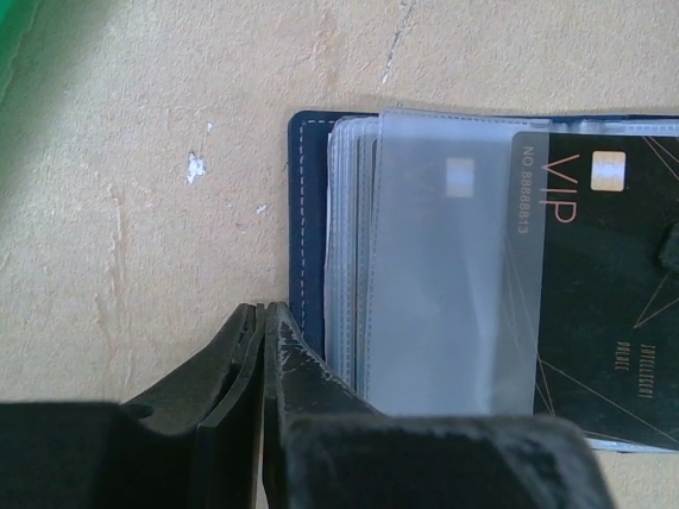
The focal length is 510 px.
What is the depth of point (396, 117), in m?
0.145
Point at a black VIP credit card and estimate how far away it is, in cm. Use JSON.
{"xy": [604, 188], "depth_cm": 14.2}
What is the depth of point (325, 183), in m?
0.150
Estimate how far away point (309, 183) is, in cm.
15.0
